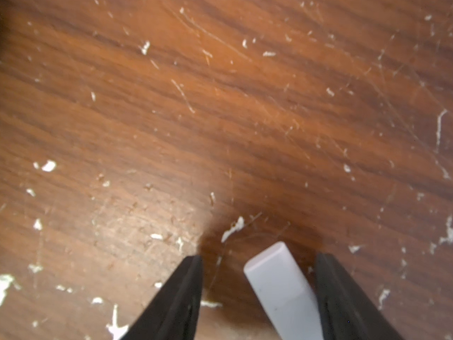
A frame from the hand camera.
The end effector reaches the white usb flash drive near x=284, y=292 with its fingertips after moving one centimetre right, one centimetre down and zero centimetres back.
